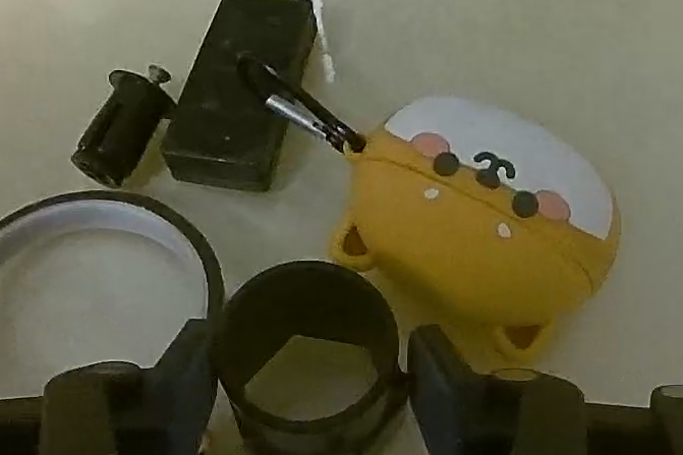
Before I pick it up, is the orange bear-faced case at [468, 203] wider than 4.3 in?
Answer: no
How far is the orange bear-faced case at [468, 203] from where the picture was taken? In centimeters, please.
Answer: About 17.4 cm.
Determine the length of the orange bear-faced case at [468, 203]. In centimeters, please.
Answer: My estimate is 6.9 cm.
